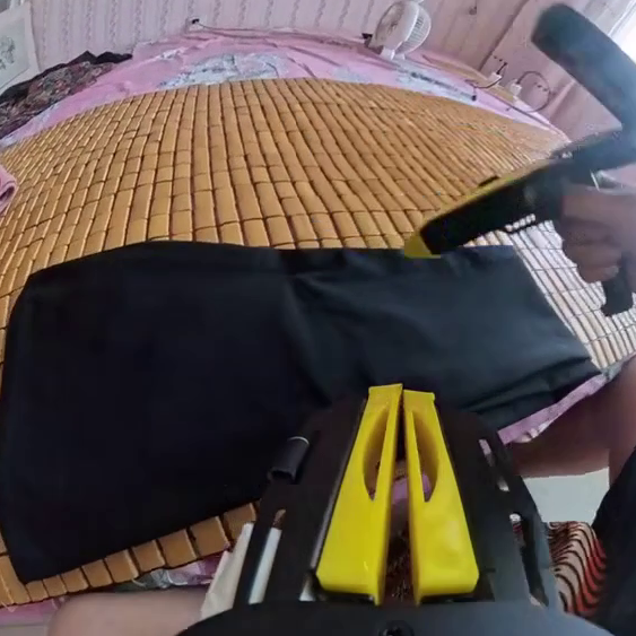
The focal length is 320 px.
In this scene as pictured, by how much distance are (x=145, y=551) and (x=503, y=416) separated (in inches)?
11.30

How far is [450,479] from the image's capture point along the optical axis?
0.070 metres

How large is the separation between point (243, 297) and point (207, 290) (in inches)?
1.24

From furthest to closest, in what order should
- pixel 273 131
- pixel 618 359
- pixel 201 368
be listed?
pixel 273 131
pixel 618 359
pixel 201 368

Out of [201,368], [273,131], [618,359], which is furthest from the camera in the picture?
[273,131]

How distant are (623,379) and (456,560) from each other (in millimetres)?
459

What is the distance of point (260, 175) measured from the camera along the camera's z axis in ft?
1.265

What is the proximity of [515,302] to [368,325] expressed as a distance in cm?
17.6

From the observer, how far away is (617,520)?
175 mm

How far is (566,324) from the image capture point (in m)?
0.298

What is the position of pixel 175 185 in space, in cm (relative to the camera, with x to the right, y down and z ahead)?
(-17.5, -16.0, 36.4)

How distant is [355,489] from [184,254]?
0.263 meters

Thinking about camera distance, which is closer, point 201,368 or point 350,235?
point 201,368

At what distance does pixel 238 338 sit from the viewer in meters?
0.243

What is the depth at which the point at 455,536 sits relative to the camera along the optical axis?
0.054 m

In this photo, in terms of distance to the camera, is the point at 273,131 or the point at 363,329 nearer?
the point at 363,329

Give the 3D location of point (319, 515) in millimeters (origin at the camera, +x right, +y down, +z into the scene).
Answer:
(-2, 46, 66)

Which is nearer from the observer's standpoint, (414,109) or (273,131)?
(273,131)

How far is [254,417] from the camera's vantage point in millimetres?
210

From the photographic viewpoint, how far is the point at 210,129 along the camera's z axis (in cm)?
45.9

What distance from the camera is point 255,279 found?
27.8 cm

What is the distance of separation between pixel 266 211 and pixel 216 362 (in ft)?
0.586

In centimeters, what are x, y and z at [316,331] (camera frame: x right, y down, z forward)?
(-0.1, 1.0, 25.3)
